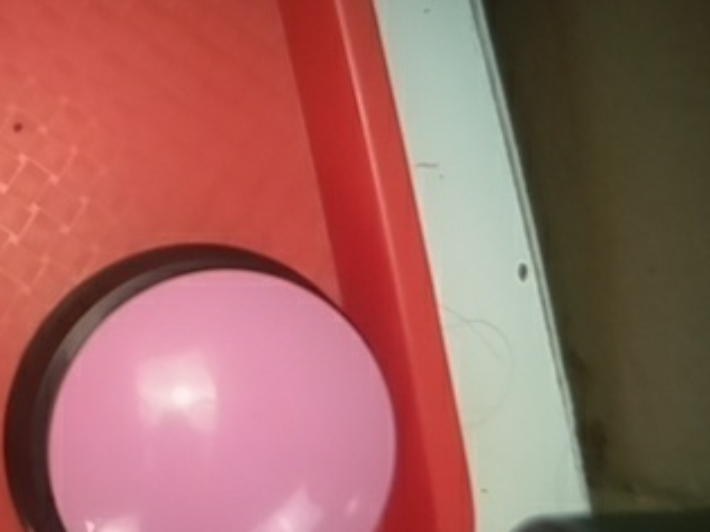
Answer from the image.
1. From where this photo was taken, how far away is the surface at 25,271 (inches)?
Somewhere near 6.3 inches.
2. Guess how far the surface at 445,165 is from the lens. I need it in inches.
It's about 8.4 inches away.
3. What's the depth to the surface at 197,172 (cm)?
Depth: 18.0 centimetres.
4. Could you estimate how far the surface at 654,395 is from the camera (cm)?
The camera is 21.0 centimetres from the surface at 654,395.
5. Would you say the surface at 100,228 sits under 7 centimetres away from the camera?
no
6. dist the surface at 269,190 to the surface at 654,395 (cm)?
roughly 11.7 centimetres
